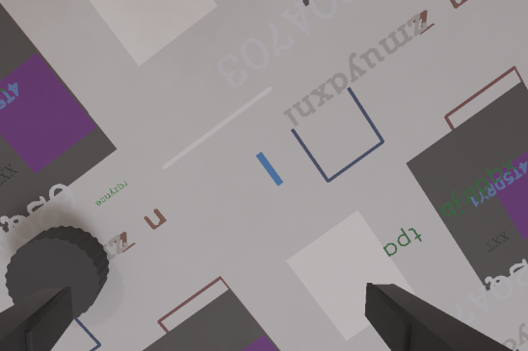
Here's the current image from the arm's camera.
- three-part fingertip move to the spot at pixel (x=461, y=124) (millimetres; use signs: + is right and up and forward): (164, 56, 135)
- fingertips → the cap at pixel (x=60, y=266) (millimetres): 147
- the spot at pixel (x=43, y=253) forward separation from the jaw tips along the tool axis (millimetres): 105
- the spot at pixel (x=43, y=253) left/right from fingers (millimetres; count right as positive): -107
